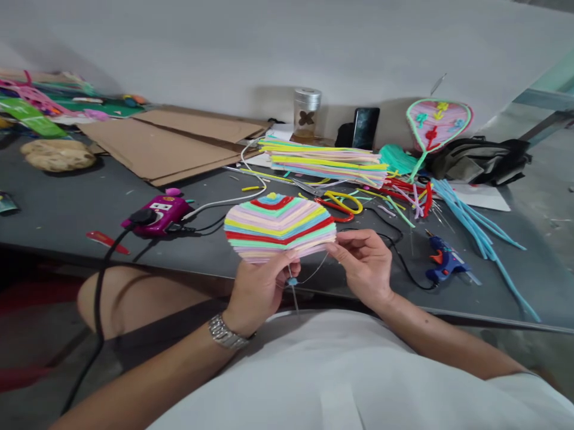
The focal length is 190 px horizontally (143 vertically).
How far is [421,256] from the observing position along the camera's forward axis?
1.169ft

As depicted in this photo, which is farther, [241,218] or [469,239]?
[469,239]

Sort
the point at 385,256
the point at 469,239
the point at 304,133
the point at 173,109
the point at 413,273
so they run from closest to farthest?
1. the point at 385,256
2. the point at 413,273
3. the point at 469,239
4. the point at 304,133
5. the point at 173,109

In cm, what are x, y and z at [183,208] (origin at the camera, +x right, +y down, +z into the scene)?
(-19.8, -1.6, 42.5)

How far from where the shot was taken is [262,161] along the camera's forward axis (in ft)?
1.78

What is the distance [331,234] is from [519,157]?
2.039 ft

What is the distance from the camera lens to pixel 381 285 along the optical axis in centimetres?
22.8

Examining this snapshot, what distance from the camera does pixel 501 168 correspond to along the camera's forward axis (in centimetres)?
44.9

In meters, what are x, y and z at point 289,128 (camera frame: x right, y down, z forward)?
(0.011, -0.364, 0.622)

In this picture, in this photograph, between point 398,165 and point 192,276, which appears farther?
point 398,165

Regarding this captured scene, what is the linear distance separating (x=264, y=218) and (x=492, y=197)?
2.179 feet

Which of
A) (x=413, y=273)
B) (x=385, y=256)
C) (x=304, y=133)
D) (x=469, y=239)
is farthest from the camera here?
(x=304, y=133)

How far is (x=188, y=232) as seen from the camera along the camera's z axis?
39.7 centimetres

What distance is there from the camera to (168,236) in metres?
0.39

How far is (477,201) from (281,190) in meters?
0.55

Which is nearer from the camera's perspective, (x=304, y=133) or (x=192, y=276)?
(x=192, y=276)

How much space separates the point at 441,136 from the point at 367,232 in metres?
0.45

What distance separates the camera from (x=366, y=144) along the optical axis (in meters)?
0.57

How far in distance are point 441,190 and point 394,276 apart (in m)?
0.36

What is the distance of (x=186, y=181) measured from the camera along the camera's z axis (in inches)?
19.73

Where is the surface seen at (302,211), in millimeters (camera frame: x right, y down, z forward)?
(21, -6, 250)

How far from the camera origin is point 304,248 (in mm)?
262

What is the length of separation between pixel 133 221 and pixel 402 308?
1.471 feet
